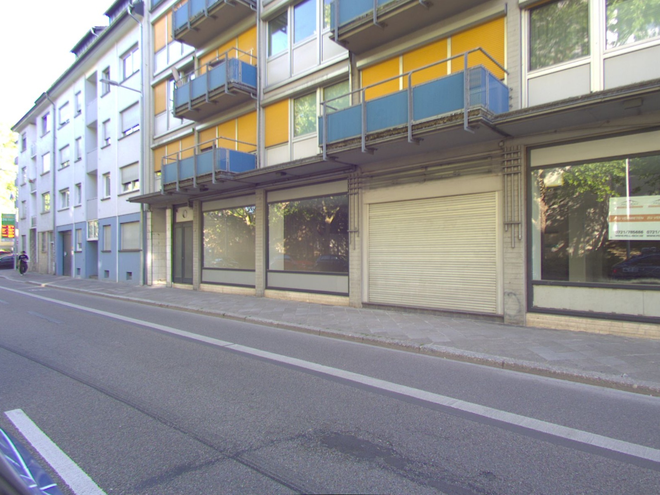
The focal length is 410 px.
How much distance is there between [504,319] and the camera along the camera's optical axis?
798 centimetres

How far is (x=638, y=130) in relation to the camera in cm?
658

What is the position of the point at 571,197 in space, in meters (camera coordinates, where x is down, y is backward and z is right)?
(-1.41, -11.73, 7.03)

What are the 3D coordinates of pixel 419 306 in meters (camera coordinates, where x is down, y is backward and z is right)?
(1.31, -9.32, 2.05)

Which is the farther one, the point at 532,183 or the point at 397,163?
the point at 397,163

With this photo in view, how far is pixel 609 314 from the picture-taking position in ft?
22.4

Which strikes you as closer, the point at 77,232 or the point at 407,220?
the point at 407,220

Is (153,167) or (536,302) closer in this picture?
(536,302)

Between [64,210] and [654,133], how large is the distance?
31.6 m

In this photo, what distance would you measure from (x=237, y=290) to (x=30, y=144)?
31486 millimetres

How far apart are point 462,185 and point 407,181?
4.47ft

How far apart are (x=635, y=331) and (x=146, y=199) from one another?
16.6 m

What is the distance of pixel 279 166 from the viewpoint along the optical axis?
11.1 m

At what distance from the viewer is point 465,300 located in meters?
8.59

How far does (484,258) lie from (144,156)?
16455mm

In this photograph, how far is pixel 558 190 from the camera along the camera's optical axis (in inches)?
468

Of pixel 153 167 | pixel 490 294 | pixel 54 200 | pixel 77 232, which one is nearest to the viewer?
pixel 490 294

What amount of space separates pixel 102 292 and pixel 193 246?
478 cm

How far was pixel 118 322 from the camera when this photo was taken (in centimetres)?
968

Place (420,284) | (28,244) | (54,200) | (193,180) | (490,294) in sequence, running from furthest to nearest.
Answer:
(28,244) > (54,200) > (193,180) > (420,284) > (490,294)

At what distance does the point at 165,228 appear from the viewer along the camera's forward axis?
1911 cm

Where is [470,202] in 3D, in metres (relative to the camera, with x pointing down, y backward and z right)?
(-0.91, -8.52, 2.95)

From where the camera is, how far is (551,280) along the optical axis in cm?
743
